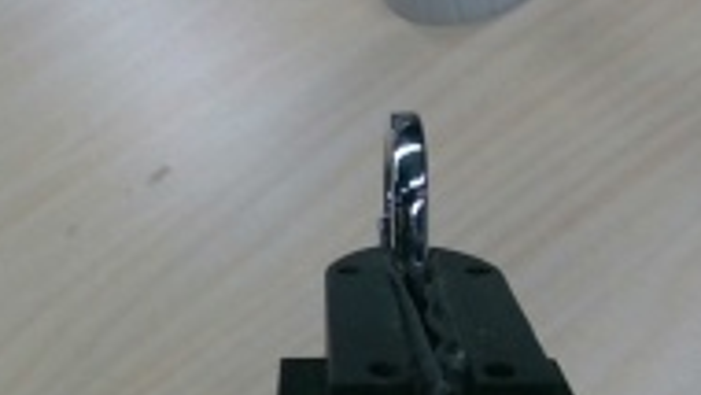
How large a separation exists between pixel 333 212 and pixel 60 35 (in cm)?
17.1

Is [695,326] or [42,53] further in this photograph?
[42,53]

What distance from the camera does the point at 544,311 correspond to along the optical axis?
191 millimetres

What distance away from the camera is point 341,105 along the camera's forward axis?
0.256 metres

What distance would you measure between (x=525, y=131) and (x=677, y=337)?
0.074 m

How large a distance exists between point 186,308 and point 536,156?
0.107 meters

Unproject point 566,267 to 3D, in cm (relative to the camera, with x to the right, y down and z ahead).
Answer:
(5.3, 1.7, 19.6)

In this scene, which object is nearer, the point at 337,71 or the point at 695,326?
the point at 695,326

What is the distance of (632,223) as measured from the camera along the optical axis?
19.8cm

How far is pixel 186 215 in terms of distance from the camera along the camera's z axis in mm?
249

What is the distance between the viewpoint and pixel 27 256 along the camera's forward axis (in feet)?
0.856

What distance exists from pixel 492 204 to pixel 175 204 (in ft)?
0.331

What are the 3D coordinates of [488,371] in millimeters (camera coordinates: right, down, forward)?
(14, 17, 79)

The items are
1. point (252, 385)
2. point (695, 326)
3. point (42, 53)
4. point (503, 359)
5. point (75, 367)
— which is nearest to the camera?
point (503, 359)

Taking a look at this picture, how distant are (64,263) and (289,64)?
9.9cm

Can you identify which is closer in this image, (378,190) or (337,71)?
(378,190)

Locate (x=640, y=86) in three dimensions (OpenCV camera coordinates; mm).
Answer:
(79, -30, 222)

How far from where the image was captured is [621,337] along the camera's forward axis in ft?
0.594

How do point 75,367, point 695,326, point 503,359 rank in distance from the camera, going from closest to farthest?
1. point 503,359
2. point 695,326
3. point 75,367

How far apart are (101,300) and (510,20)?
0.152 m

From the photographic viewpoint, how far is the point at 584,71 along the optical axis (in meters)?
0.232

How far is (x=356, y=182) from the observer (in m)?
0.235

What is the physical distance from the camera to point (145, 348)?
0.731 feet
